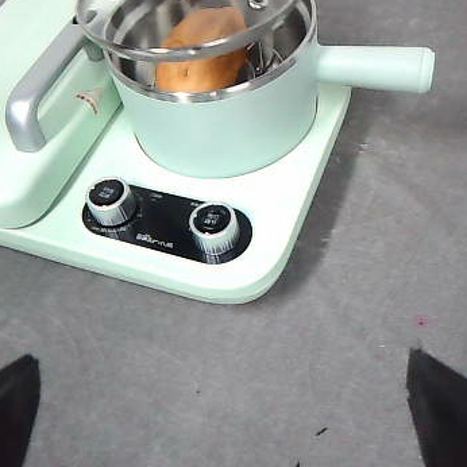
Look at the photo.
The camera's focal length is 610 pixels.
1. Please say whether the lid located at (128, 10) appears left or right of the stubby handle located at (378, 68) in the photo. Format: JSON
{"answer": "left"}
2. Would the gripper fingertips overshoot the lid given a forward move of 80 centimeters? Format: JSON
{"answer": true}
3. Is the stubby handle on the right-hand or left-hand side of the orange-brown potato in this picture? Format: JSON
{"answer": "right"}
